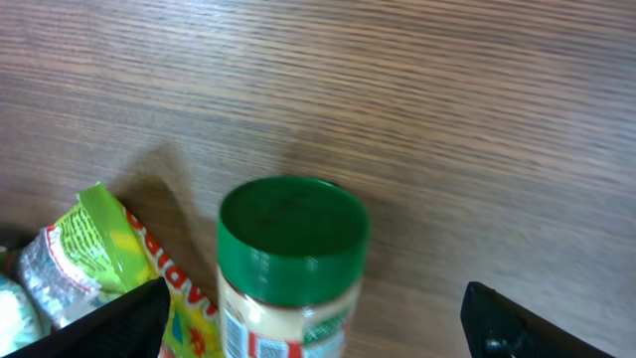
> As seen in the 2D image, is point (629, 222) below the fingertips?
no
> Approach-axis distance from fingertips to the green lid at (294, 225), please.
3.9 cm
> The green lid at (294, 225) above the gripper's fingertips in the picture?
yes
